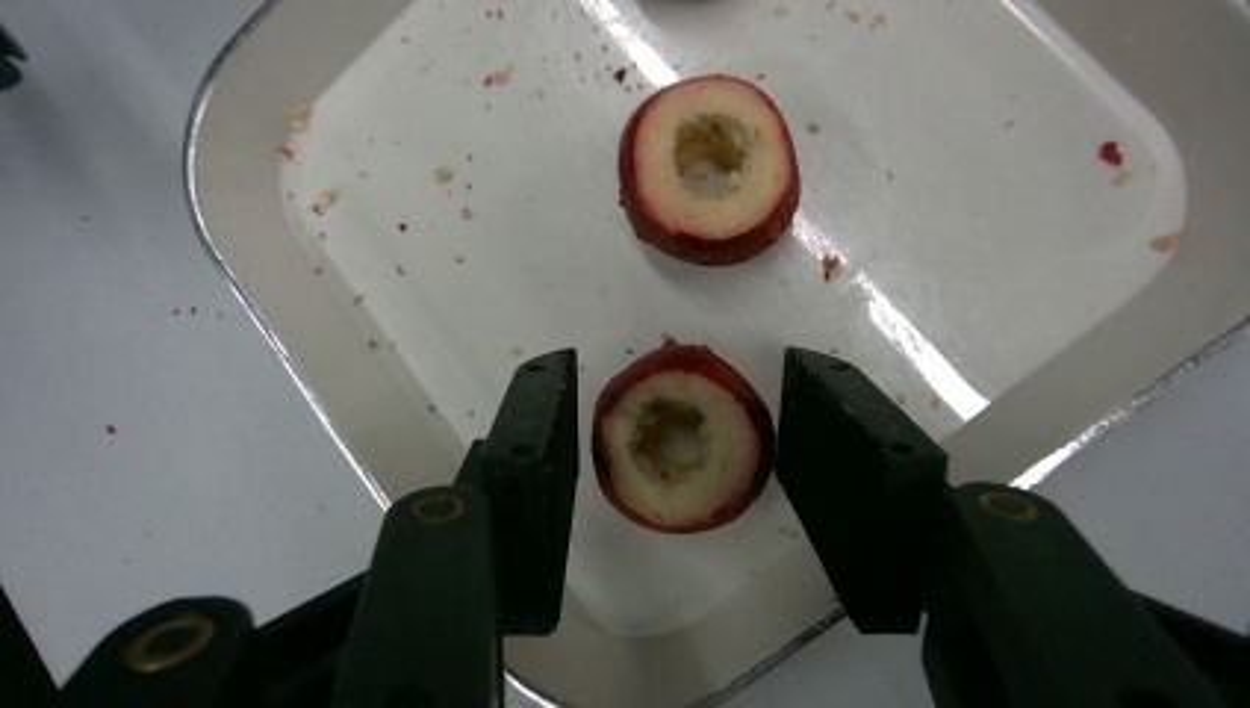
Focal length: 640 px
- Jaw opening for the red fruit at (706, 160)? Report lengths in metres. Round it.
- About 0.03 m.
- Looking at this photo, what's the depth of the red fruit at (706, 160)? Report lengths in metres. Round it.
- The depth is 0.10 m.
